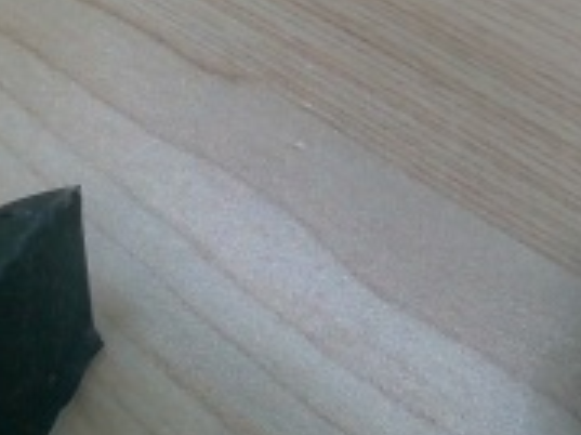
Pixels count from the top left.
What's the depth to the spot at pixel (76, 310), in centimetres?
8.8 centimetres
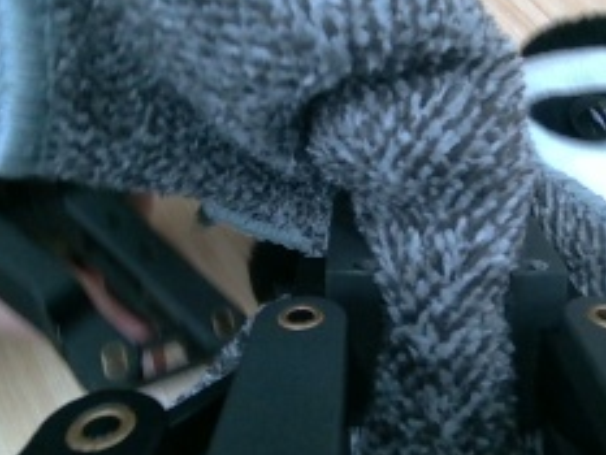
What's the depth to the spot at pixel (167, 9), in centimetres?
7.3 centimetres
